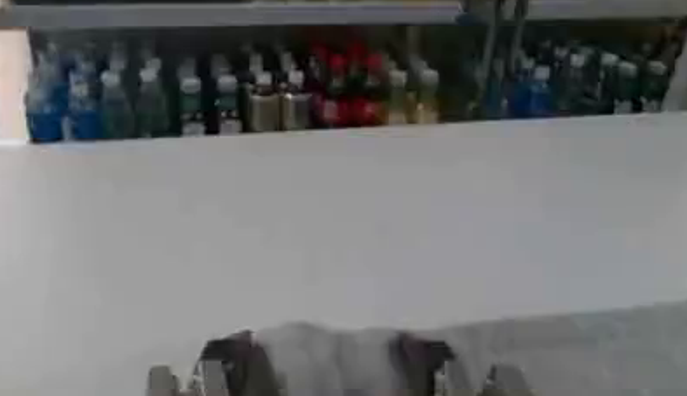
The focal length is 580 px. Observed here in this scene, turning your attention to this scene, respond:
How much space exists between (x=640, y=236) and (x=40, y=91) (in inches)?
42.76

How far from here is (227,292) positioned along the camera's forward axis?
26.2 cm

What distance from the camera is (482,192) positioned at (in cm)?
36.2

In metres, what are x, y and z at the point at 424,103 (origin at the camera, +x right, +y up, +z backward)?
(0.172, 0.204, -1.277)

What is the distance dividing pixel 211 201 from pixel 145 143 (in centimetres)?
9.3

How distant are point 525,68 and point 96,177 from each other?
118.3 centimetres

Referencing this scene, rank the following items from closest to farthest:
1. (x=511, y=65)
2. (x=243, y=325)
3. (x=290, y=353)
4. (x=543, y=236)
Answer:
(x=290, y=353) → (x=243, y=325) → (x=543, y=236) → (x=511, y=65)

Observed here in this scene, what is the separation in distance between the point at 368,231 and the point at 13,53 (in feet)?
4.552

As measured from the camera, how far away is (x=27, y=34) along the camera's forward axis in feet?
4.421

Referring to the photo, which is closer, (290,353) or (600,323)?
(290,353)

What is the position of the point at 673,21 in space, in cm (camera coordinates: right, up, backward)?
(80.6, 43.1, -149.3)

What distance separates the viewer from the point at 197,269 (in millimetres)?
275

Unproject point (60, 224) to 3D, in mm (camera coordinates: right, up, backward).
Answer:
(-154, -14, -298)

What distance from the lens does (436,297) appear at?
0.271 m

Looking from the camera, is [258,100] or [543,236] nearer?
[543,236]

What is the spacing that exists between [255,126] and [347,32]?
319 mm

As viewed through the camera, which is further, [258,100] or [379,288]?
[258,100]

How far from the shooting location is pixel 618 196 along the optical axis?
37.0 cm

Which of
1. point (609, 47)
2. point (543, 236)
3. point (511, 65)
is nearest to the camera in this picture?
point (543, 236)

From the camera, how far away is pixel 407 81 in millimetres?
1244

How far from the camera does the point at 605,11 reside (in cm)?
126.0

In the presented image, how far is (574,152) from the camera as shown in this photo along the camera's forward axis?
0.421m

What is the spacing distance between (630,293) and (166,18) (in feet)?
3.137
